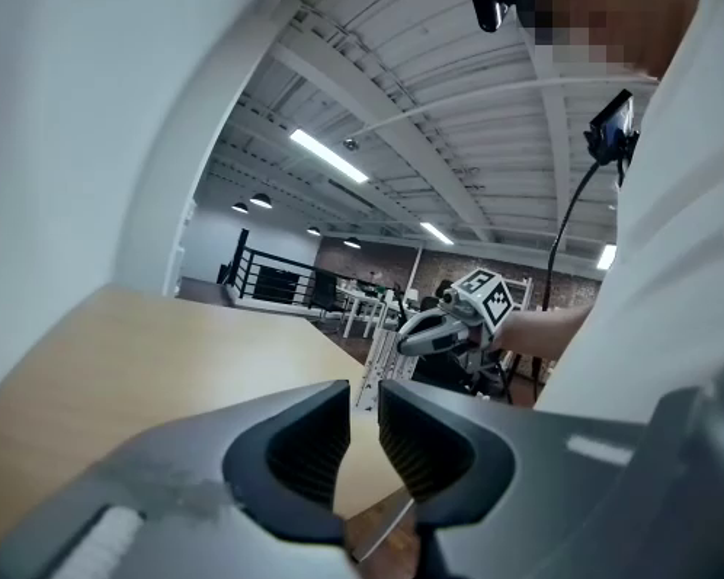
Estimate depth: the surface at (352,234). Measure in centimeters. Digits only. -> 494.1
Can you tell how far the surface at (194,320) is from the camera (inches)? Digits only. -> 28.4
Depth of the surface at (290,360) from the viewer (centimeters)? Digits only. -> 74.1
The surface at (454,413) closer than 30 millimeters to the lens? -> Nope.
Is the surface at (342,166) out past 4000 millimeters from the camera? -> Nope.
